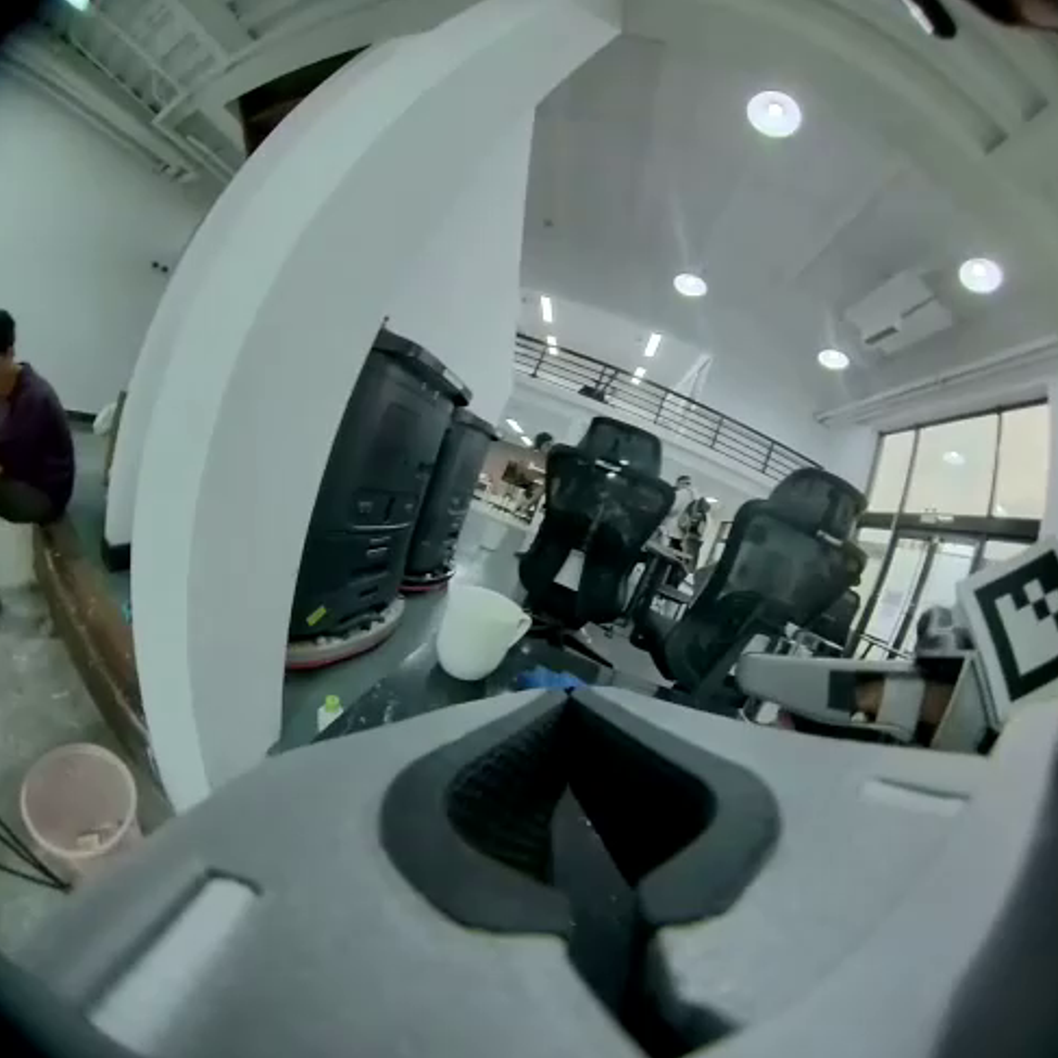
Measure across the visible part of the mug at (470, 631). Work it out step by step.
Real size ≈ 7.5 cm
Opposite edges: (442, 618), (509, 650)
Size in pixels = sqrt((509 - 442)^2 + (650 - 618)^2) = 74 px
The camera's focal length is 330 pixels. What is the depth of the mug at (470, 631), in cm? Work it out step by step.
Distance = focal length * real size / size in pixels = 330 * 7.5 / 74 = 33.4 cm
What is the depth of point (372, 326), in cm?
46.6
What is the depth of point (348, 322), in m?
0.411
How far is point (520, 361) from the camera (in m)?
5.855
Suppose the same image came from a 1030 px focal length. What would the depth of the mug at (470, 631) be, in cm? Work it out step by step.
Distance = focal length * real size / size in pixels = 1030 * 7.5 / 74 = 104.4 cm
